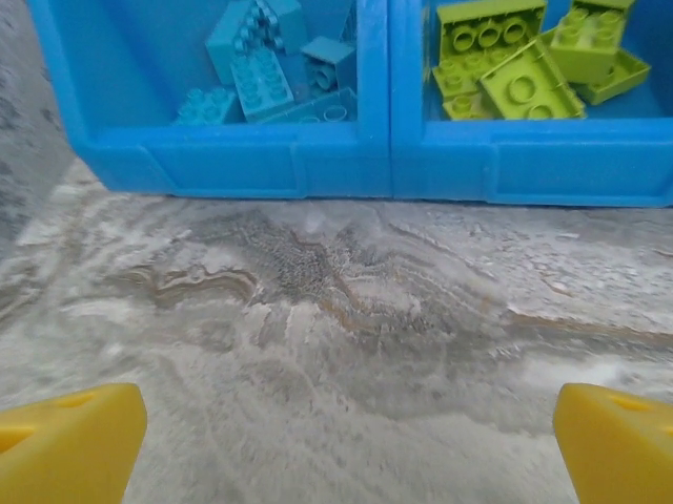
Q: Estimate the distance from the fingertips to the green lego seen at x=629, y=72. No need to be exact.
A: 10 inches
